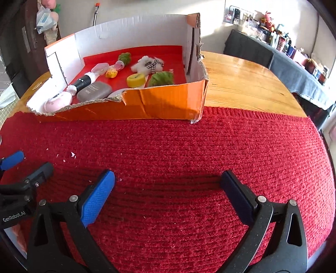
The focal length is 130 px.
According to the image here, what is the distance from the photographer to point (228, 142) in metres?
0.131

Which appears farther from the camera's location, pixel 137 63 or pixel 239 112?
pixel 137 63

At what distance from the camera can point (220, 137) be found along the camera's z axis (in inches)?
5.32

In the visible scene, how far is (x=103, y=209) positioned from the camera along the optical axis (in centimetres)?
9.1

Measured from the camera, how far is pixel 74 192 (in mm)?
97

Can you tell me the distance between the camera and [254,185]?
100 millimetres

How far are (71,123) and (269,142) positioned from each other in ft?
0.898

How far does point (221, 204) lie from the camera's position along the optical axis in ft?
0.307

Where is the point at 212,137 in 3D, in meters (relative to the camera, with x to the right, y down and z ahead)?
(0.049, 0.004, 0.135)

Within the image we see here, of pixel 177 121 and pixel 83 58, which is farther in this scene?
pixel 83 58

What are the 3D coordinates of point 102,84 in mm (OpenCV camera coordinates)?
(-96, -75, 166)

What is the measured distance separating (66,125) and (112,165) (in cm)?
10.6

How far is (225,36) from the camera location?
870 millimetres

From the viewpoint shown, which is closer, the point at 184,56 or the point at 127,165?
the point at 127,165

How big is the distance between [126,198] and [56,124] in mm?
162

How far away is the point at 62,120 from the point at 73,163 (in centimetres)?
8.3

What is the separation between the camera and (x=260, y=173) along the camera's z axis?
0.352ft
